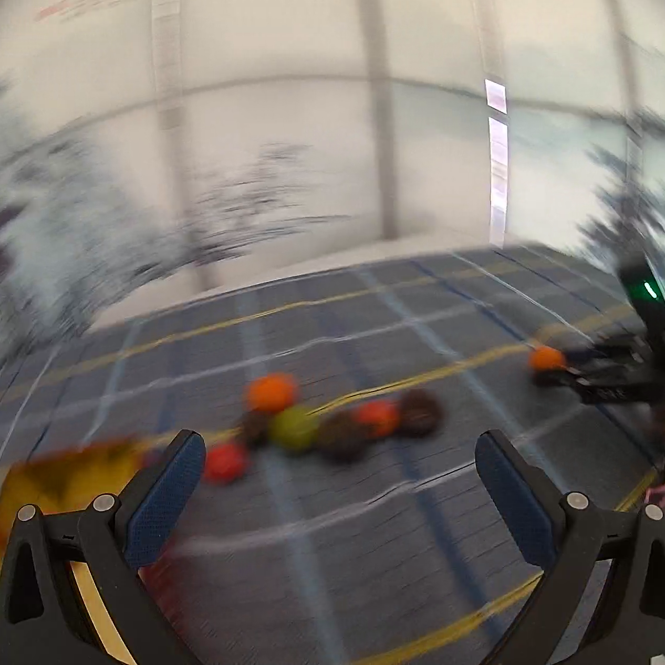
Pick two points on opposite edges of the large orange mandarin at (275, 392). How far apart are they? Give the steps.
True size ≈ 4.6 cm
Edges: (246, 392), (297, 392)
Apparent size = 297 - 246 = 51 px
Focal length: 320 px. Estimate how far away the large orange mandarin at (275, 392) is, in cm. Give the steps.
Depth = focal length × true size / apparent size = 320 × 4.6 / 51 = 28.9 cm
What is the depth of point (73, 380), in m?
0.365
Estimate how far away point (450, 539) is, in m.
0.176
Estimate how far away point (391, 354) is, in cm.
35.8
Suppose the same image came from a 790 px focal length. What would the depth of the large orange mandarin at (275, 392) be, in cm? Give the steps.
Depth = focal length × true size / apparent size = 790 × 4.6 / 51 = 71.3 cm
